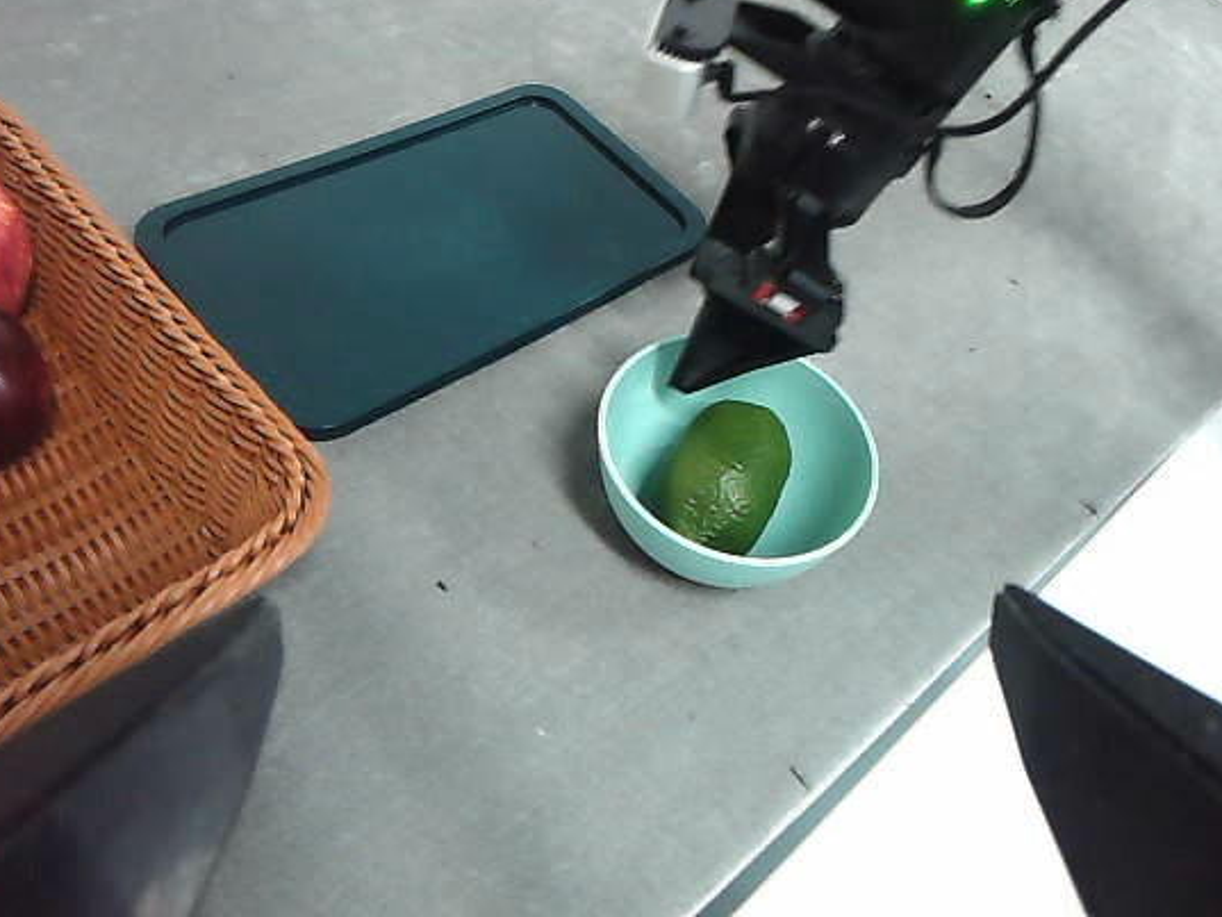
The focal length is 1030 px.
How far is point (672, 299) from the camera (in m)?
0.555
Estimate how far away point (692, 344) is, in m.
0.450
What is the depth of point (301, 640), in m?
0.395
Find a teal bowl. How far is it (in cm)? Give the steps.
Position in the image: (829, 494)
Endpoints: (599, 443), (874, 495)
Span in pixels = √((874 − 599)² + (495 − 443)²) = 280 px
Real span ≈ 11.6 cm
Depth = focal length × real span / span in pixels = 1030 × 11.6 / 280 = 42.7 cm
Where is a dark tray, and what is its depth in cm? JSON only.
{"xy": [367, 269], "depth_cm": 51.9}
